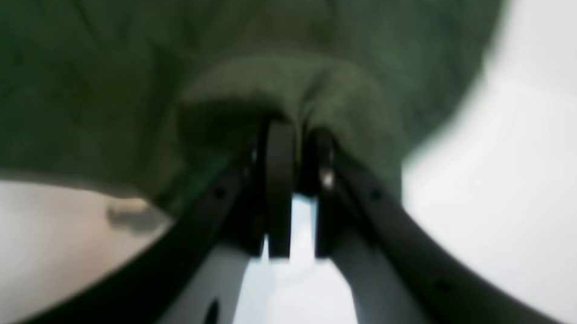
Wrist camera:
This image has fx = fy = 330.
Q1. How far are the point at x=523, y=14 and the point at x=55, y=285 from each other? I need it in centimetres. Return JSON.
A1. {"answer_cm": 38.9}

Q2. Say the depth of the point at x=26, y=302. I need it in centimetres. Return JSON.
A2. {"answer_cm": 25.1}

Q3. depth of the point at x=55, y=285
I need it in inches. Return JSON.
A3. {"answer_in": 9.8}

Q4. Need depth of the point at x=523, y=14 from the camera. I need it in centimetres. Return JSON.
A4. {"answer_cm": 22.3}

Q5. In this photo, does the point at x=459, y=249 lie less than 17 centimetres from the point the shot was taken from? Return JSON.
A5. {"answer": false}

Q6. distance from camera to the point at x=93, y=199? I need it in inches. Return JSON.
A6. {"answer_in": 9.2}

